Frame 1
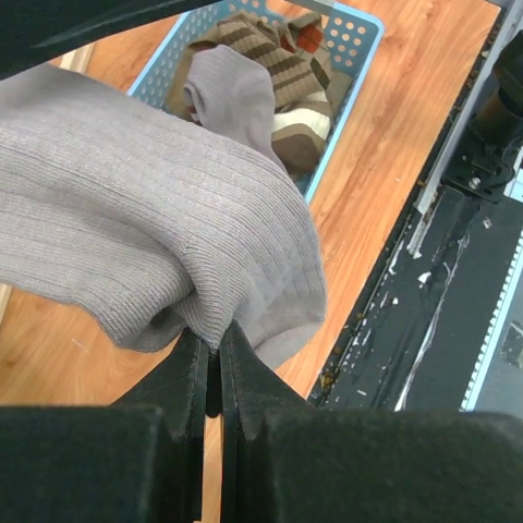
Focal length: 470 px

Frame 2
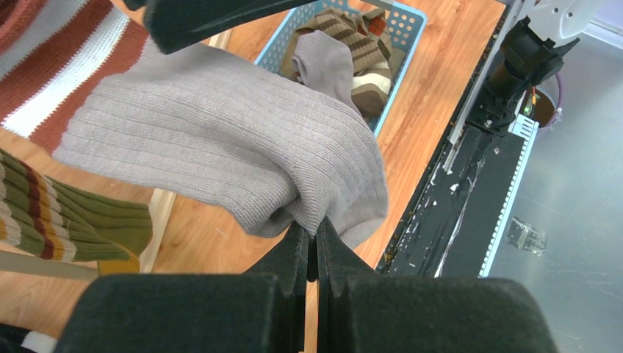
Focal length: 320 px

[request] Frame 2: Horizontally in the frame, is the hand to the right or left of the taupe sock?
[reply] right
